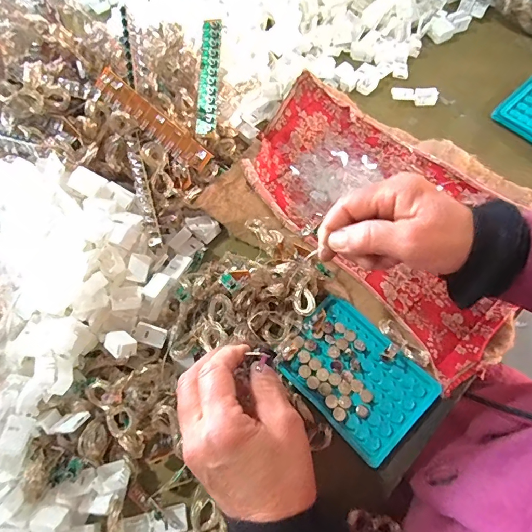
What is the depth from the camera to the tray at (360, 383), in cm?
36.1
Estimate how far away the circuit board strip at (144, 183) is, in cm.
38.0
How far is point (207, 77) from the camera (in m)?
0.414
